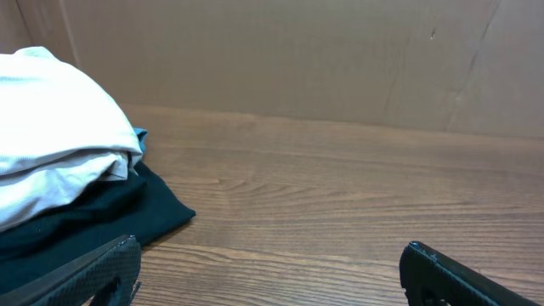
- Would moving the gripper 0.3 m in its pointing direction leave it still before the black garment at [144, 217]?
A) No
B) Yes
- A) No
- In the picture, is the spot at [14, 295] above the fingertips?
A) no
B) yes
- A) no
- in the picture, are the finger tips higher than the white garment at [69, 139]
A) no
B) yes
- A) no
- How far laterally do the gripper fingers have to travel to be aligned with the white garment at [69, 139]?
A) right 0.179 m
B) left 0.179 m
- B) left 0.179 m
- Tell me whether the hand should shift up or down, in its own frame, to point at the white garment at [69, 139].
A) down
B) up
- A) down
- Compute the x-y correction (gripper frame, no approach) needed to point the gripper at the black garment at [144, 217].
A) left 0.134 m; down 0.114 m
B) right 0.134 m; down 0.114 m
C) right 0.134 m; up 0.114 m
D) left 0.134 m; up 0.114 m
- A) left 0.134 m; down 0.114 m
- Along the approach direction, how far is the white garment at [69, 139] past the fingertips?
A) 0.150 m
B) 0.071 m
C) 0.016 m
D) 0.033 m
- A) 0.150 m
